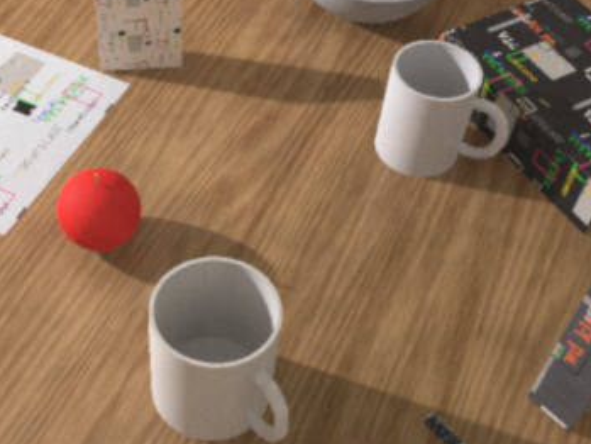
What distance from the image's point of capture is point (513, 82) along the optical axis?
88.5 cm

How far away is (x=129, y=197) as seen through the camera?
0.761m

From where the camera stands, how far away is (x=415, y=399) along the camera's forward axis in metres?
0.730

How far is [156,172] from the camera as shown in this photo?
85.2cm

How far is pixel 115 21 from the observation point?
88.6 cm

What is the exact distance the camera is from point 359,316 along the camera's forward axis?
774 millimetres

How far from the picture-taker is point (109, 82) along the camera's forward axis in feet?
3.016

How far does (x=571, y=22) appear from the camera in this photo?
0.947 m

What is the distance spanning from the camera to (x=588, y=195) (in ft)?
2.716
